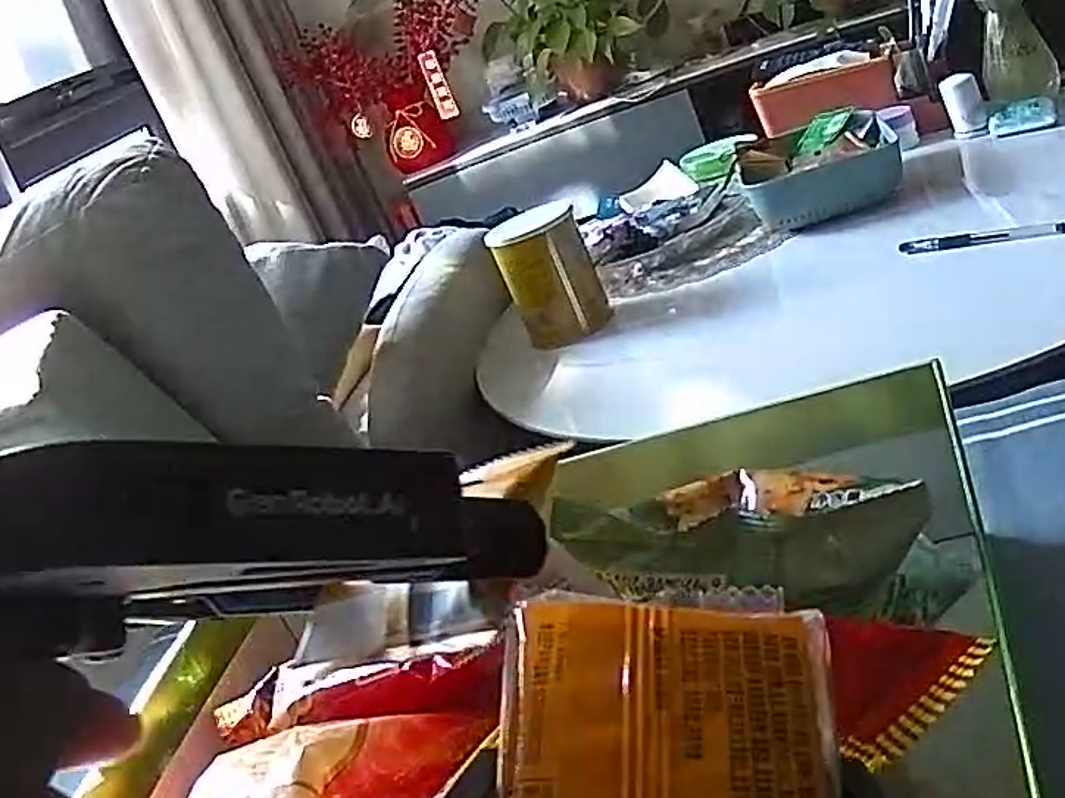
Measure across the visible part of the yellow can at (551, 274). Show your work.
Real size ≈ 12.2 cm
Endpoints: (523, 212), (580, 338)
Apparent size = sqrt((580 - 523)^2 + (338 - 212)^2) = 138 px
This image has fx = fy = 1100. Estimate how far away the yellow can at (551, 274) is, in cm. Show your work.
Depth = focal length * real size / apparent size = 1100 * 12.2 / 138 = 97.2 cm
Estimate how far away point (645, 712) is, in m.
0.12
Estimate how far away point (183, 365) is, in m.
0.61
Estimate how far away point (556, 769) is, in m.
0.12
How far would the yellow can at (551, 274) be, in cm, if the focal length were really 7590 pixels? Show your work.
Depth = focal length * real size / apparent size = 7590 * 12.2 / 138 = 671.0 cm
